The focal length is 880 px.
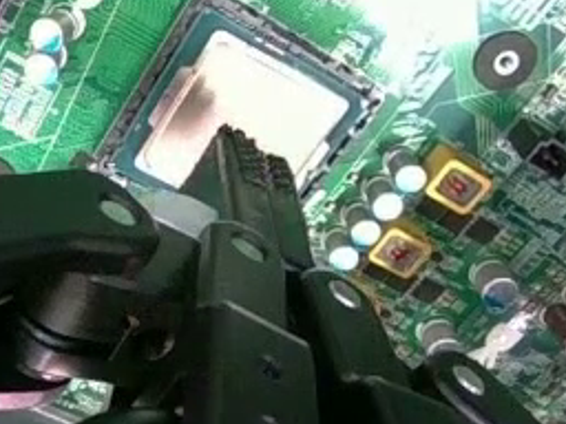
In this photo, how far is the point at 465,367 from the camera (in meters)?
0.128

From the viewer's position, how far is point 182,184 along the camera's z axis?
17.6 centimetres

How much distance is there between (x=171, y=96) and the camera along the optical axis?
16.8 cm

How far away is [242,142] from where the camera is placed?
16.5 cm

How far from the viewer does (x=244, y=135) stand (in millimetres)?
169

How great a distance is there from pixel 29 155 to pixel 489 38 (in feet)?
0.307

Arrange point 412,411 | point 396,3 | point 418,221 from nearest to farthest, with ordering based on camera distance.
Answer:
point 412,411 < point 396,3 < point 418,221

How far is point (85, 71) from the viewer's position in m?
0.168

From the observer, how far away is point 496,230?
0.648 feet

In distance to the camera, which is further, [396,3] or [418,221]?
[418,221]

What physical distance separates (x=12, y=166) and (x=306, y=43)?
2.54 inches

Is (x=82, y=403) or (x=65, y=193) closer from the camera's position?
(x=65, y=193)

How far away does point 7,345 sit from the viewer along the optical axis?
0.354 ft

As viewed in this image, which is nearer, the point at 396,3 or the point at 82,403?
the point at 396,3

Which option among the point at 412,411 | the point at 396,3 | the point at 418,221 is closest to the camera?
the point at 412,411

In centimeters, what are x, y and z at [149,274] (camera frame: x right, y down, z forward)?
(-1.7, 0.8, 11.2)

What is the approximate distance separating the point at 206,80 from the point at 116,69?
0.018m

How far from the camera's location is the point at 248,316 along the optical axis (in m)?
0.099

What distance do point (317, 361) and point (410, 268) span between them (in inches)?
3.20

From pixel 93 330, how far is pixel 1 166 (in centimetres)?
8.0

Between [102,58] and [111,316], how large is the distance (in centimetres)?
7.5

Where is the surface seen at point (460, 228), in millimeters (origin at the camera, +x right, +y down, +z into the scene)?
(38, 4, 197)

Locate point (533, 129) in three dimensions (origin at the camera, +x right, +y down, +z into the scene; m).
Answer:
(0.050, -0.017, 0.185)
